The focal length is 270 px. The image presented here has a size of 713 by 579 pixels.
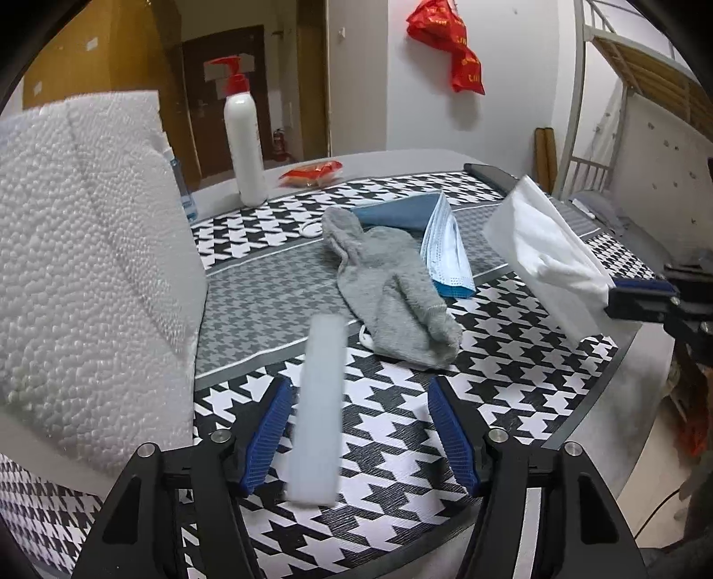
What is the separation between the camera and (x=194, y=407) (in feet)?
0.423

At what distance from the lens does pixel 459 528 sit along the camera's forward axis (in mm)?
86

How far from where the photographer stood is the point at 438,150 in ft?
1.752

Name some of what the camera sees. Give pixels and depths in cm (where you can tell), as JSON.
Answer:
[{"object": "blue face mask", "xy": [445, 249], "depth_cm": 19.8}, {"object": "big foam block", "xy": [89, 267]}, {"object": "pale foam strip", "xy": [319, 409], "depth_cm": 12.9}, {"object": "grey sock", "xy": [392, 293], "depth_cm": 16.6}]

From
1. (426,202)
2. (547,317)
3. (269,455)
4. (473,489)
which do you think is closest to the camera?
(473,489)

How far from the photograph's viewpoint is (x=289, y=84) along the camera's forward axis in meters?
2.185

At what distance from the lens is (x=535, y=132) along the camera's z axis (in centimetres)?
146.2

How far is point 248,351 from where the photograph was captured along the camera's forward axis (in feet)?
0.514

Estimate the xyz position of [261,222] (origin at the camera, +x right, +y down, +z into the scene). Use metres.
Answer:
(-0.106, -0.096, 0.276)

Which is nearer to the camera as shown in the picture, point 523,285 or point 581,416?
point 581,416

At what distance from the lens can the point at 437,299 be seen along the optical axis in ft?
0.486

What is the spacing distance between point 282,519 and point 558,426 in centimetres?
15.1

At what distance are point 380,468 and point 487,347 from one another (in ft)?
0.320

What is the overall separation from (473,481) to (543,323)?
155mm

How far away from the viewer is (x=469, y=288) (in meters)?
0.183

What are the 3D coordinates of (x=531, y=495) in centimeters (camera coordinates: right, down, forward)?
(8.4, 9.1, 9.1)

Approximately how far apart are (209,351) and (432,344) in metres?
0.137

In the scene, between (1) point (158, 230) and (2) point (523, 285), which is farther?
(2) point (523, 285)
